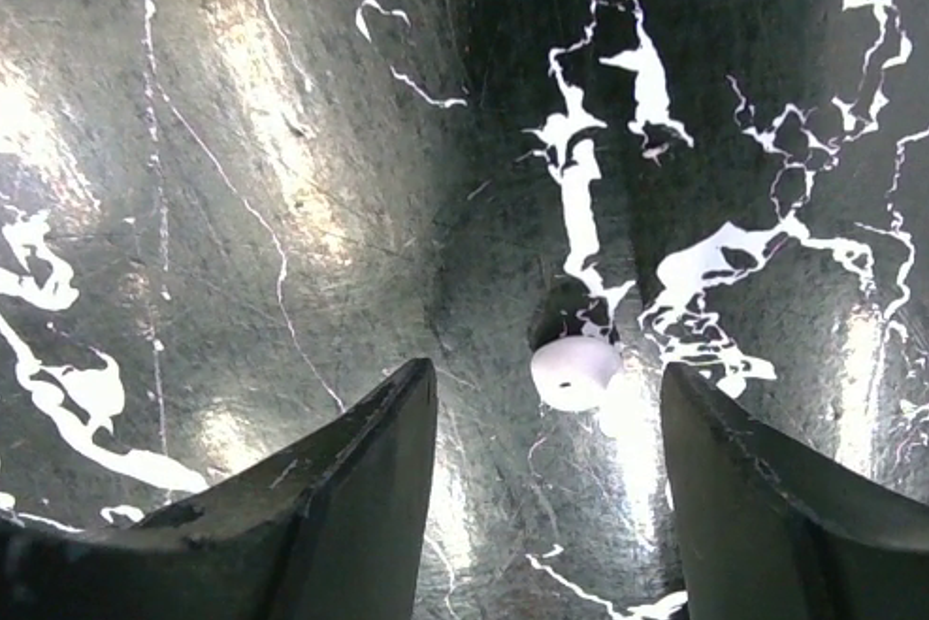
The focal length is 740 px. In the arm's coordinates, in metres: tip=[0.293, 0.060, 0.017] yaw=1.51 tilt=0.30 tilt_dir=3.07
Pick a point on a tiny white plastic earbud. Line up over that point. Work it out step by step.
Tiny white plastic earbud: pixel (575, 368)
Spot straight below the gripper: (543, 372)
Gap right in the image ~ 0.007 m
Gap up in the image ~ 0.002 m
Image right, in the arm's axes = (cos(yaw), sin(yaw)) = (cos(1.51), sin(1.51)) = (0.061, 0.998)
Image up, in the arm's axes = (-sin(yaw), cos(yaw)) = (-0.998, 0.061)
Move = gap right * image right + gap up * image up = 0.007 * (0.061, 0.998) + 0.002 * (-0.998, 0.061) = (-0.002, 0.007) m
Target = tip + move = (0.293, 0.060) + (-0.002, 0.007) = (0.291, 0.067) m
Length of the move = sqrt((-0.002)**2 + 0.007**2) = 0.007 m
Lined up before the move (within 0.02 m)? 0.007 < 0.02, so yes
